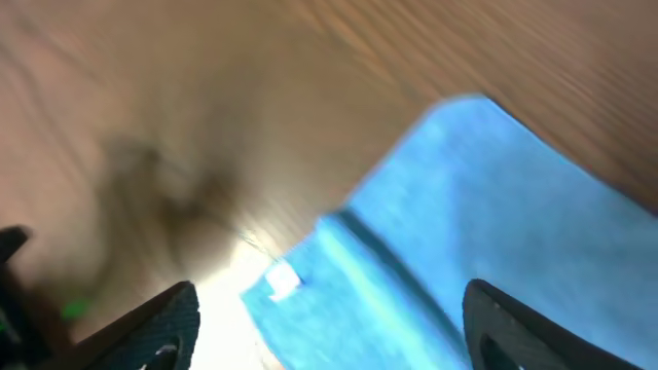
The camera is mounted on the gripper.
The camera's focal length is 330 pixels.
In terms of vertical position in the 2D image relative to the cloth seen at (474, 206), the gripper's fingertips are further down.
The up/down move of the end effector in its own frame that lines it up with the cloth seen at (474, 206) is 0.052 meters down.
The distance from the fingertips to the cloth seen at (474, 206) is 0.201 meters.
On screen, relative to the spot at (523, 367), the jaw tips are higher.
